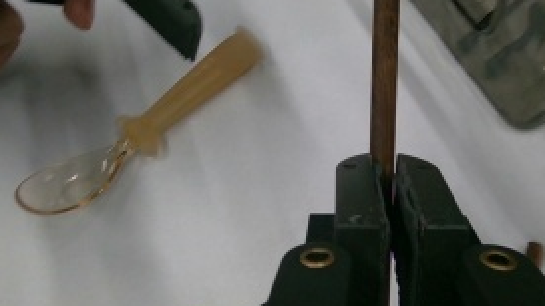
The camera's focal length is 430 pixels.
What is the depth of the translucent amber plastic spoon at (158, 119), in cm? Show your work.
Real span ≈ 12.9 cm
Endpoints: (30, 210), (260, 49)
Span in pixels = sqrt((260 - 30)^2 + (210 - 49)^2) = 281 px
Depth = focal length * real span / span in pixels = 430 * 12.9 / 281 = 19.7 cm
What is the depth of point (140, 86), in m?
0.23
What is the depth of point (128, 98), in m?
0.23
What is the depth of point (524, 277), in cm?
6.4
